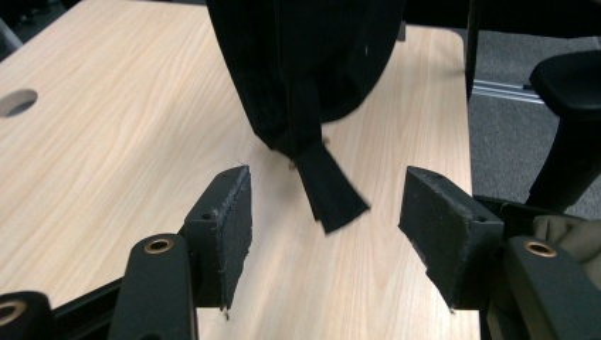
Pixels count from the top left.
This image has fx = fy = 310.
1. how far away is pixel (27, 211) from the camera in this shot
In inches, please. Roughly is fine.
11 inches
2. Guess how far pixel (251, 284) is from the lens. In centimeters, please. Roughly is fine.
24 centimeters
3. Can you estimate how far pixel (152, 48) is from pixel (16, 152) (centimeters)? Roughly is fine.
20 centimeters
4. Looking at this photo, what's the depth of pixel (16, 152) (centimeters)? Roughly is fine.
32 centimeters
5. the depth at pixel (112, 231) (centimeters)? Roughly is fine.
27 centimeters
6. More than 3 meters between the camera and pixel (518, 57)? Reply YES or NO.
NO
